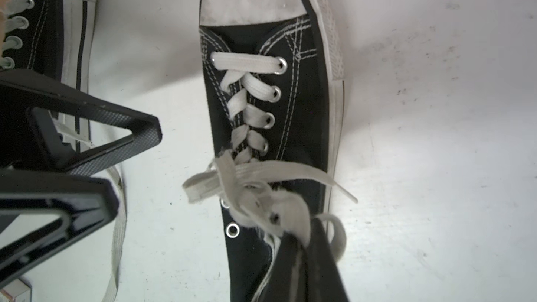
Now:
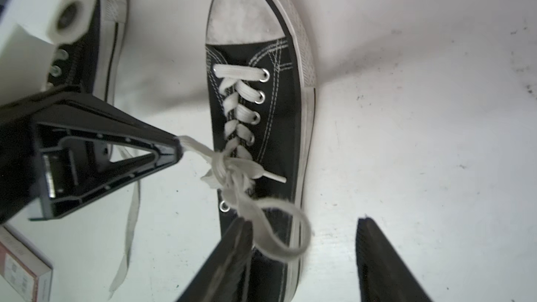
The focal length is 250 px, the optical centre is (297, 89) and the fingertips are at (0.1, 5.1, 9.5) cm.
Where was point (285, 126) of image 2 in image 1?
[308, 130]
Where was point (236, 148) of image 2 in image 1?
[249, 161]
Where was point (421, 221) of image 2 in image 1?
[480, 244]
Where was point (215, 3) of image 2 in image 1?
out of view
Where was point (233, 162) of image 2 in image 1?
[244, 176]
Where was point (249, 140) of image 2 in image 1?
[262, 149]
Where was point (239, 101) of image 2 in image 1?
[248, 100]
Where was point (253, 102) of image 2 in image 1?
[266, 101]
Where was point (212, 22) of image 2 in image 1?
out of view
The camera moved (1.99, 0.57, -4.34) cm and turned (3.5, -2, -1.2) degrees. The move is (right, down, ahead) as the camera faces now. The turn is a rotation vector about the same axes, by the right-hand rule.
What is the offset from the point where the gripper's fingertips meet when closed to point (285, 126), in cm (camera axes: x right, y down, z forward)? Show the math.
In image 1: (308, 130)
Lens distortion: small
Corrected for the turn = (308, 130) rotated by (-3.5, 2, 1.2) degrees = (316, 146)
Shift in x = 316 - 285 = 31 px
Pixels from centre = 316 - 297 = 19 px
Depth = (focal length × move right - pixels from centre × move ahead) / shift = (250 × 1.99 - 19 × (-4.34)) / 31 = (497.5 - (-82.46)) / 31 = 579.96 / 31 = 18.7 cm
Right of the camera ≈ -0.9 cm
Down from the camera ≈ 2.6 cm
Offset = (right, down, depth) - fingertips = (-0.9, 2.6, 18.7) - (0.1, 5.1, 9.5) = (-1.0, -2.5, 9.2) cm
If I closed now, would that point be between the fingertips? no
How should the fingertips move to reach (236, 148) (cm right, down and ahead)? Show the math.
In image 1: (249, 161)
Lens distortion: small
Corrected for the turn = (249, 161) rotated by (-3.5, 2, 1.2) degrees = (255, 176)
Shift in y = 176 - 148 = 28 px
Pixels from centre = 176 - 89 = 87 px
Depth = (focal length × move down - pixels from centre × move ahead) / shift = (250 × 0.57 - 87 × (-4.34)) / 28 = (142.5 - (-377.58)) / 28 = 520.08 / 28 = 18.6 cm
Right of the camera ≈ -4.5 cm
Down from the camera ≈ 4.1 cm
Offset = (right, down, depth) - fingertips = (-4.5, 4.1, 18.6) - (0.1, 5.1, 9.5) = (-4.6, -1.0, 9.1) cm
If I closed now, would that point be between the fingertips? no
